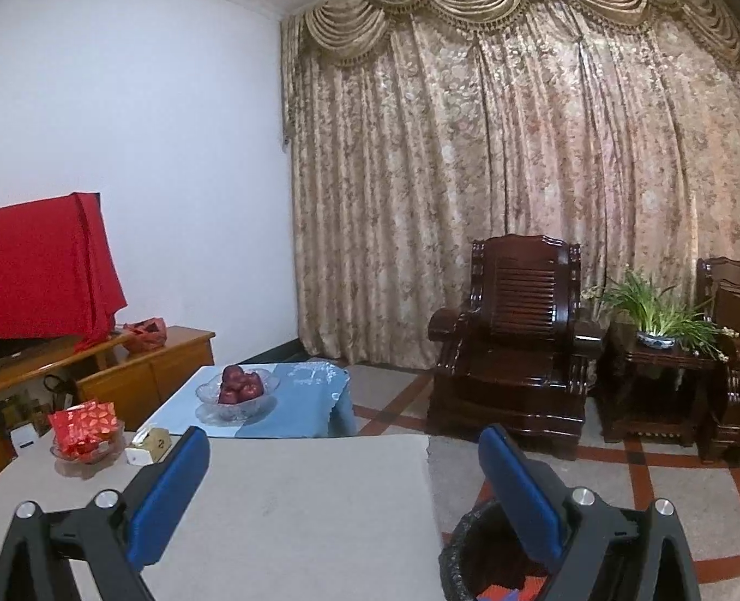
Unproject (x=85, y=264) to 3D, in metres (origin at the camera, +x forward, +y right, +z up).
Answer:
(1.111, -1.277, 0.204)

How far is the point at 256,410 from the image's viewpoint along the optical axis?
0.911 meters

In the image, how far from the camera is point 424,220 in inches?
94.47

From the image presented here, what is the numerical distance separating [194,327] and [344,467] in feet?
5.834

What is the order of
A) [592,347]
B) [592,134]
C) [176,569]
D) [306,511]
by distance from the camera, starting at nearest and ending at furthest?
1. [176,569]
2. [306,511]
3. [592,347]
4. [592,134]

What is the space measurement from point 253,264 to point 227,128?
113.5cm

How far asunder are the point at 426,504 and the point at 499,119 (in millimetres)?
2259

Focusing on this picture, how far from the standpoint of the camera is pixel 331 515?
544 millimetres

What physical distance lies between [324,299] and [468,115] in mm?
1900

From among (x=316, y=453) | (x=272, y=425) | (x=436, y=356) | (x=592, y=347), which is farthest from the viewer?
(x=436, y=356)

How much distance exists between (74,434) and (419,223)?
235.9 centimetres

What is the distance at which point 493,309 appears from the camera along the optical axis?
78.83 inches

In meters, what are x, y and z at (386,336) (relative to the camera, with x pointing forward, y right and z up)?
(2.680, 0.132, -0.285)

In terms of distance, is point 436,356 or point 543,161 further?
point 436,356

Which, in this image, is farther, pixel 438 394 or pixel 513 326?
pixel 513 326

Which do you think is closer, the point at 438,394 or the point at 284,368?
the point at 284,368

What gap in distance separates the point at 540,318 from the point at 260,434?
170.6cm

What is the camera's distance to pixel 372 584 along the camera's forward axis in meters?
0.379

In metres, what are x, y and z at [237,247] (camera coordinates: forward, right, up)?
(2.394, -0.999, 0.416)

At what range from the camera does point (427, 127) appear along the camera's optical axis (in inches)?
89.11

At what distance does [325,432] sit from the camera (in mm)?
941

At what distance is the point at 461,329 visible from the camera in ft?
5.329

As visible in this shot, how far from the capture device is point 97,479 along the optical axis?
0.549 m
